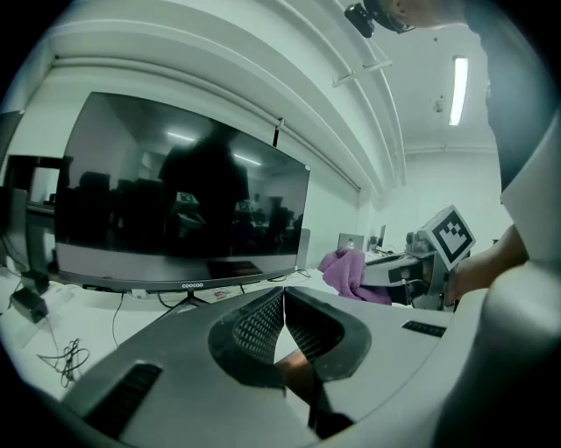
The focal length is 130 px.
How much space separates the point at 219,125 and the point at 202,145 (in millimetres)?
59

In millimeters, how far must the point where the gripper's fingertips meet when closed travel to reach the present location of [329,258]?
130

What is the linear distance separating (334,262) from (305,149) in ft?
3.651

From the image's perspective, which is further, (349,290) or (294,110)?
(294,110)

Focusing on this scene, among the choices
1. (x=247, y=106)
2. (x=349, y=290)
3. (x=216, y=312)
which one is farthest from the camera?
(x=247, y=106)

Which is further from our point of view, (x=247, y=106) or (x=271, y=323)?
(x=247, y=106)

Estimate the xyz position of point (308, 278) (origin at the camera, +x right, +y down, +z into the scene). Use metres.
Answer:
(0.135, 0.284, 0.632)

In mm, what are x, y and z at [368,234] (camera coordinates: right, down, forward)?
(1358, 179, 1864)

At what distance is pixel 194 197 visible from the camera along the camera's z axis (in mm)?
220

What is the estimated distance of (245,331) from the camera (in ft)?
0.198

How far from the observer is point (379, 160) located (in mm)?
1821

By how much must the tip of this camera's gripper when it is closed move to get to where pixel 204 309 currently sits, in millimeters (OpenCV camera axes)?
(-54, -1, -46)

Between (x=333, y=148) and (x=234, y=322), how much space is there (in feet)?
4.575

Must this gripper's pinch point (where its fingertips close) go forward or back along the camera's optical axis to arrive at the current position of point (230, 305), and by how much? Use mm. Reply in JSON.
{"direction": "back", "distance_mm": 38}

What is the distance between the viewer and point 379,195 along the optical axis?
246.2 cm

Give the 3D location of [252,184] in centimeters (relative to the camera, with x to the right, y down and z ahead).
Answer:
(-6.8, -9.0, 29.6)

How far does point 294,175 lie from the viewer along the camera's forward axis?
14.78 inches

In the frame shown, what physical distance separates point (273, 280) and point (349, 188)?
5.582 ft

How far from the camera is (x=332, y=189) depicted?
1397 mm

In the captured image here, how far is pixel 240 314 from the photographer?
6.3 centimetres

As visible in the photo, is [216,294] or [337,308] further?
[216,294]

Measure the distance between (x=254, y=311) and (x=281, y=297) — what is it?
0.033 m

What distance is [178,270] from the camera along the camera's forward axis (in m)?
0.212

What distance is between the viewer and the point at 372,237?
186.8 cm

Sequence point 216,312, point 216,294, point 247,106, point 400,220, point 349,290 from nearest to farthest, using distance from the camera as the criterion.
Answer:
point 216,312 → point 349,290 → point 216,294 → point 247,106 → point 400,220

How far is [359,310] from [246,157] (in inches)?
12.52

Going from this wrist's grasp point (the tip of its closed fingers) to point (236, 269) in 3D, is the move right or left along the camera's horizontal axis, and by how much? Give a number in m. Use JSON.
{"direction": "left", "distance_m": 0.117}
